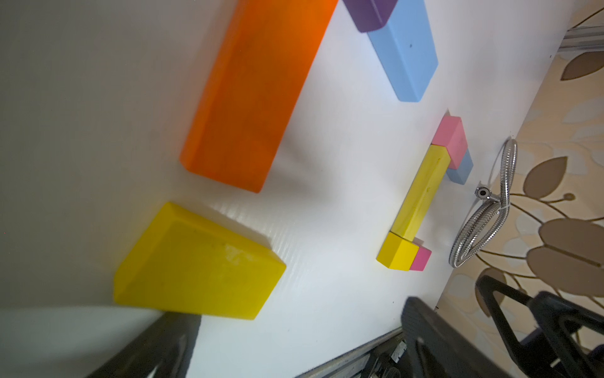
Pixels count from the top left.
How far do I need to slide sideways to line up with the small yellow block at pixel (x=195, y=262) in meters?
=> 0.038 left
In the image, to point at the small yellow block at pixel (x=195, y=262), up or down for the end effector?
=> up
